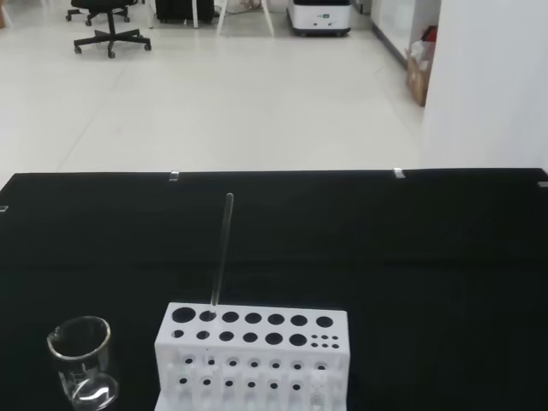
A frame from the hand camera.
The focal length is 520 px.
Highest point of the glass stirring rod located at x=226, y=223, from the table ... 239 mm
